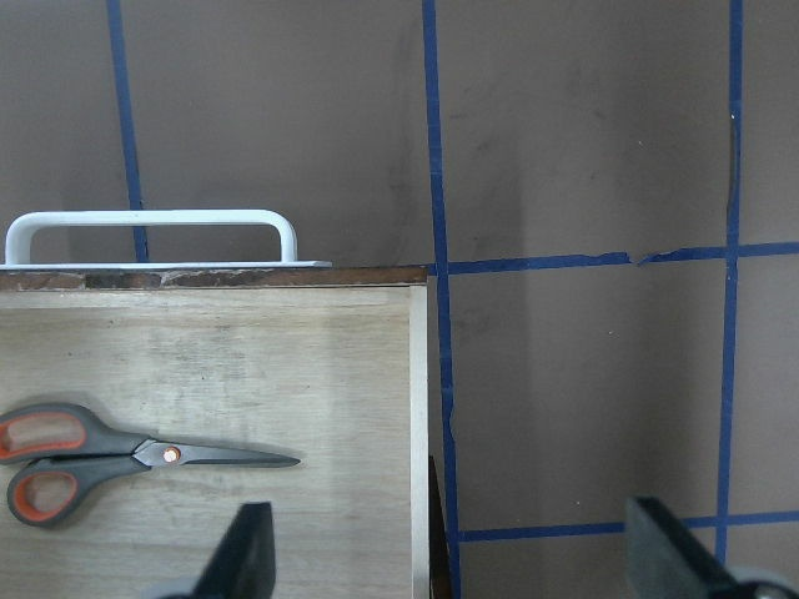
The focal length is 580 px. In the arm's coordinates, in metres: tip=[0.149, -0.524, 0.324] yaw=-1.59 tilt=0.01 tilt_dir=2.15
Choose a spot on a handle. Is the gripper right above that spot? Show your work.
Handle: pixel (43, 429)
Where the gripper would land: (427, 372)
Error right in the image ≈ -0.242 m
Error up in the image ≈ -0.040 m
Image right, in the arm's axes = (cos(yaw), sin(yaw)) = (cos(-1.59), sin(-1.59)) = (-0.019, -1.000)
Image up, in the arm's axes = (-sin(yaw), cos(yaw)) = (1.000, -0.019)
Move = error right · image right + error up · image up = -0.242 · (-0.019, -1.000) + (-0.040) · (1.000, -0.019) = (-0.035, 0.243) m
New position = tip + move = (0.149, -0.524) + (-0.035, 0.243) = (0.114, -0.281) m
Distance to move = √((-0.035)² + 0.243²) = 0.246 m
Lined up (within 0.02 m)? 0.246 ≥ 0.02, so no
